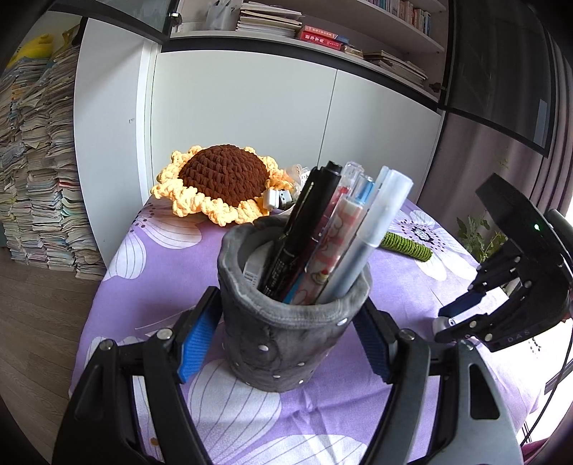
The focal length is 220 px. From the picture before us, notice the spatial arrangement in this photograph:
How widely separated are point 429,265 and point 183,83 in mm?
692

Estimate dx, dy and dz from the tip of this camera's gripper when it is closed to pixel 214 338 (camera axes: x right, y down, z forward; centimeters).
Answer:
(-5.7, 4.6, 1.9)

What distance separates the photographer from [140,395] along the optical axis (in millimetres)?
93

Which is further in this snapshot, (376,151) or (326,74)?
(376,151)

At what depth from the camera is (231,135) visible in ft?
1.859

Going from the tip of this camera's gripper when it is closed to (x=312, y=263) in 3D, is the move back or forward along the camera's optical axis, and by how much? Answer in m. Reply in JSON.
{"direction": "back", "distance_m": 0.042}

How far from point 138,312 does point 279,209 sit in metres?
0.200

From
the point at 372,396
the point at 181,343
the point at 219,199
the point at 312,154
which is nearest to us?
the point at 181,343

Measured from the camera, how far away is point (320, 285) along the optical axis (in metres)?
0.088

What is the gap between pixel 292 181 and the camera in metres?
0.316

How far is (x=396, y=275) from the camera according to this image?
9.99 inches

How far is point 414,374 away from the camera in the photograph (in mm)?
50

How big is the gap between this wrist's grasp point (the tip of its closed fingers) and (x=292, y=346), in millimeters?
51

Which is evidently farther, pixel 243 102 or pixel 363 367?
pixel 243 102

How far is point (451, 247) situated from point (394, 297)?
0.792ft

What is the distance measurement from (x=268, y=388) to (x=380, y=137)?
78.7 centimetres

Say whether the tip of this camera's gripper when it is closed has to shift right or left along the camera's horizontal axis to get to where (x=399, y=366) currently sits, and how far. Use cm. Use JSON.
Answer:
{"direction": "right", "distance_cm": 4.0}

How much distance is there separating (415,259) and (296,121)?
1.652 feet

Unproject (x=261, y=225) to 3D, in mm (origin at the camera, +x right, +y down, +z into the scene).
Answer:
(-13, -4, 108)

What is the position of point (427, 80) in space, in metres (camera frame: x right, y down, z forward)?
(0.630, -0.692, 0.653)

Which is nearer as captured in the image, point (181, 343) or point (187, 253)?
point (181, 343)

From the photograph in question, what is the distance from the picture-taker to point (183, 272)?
7.96 inches

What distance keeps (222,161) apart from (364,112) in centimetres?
57.0

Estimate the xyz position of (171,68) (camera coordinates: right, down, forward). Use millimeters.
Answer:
(-313, -444, 402)

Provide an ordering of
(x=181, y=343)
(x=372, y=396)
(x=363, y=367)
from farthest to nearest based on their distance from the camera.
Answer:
1. (x=363, y=367)
2. (x=372, y=396)
3. (x=181, y=343)

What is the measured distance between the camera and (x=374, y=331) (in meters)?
0.079

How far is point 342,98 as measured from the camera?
1.872 ft
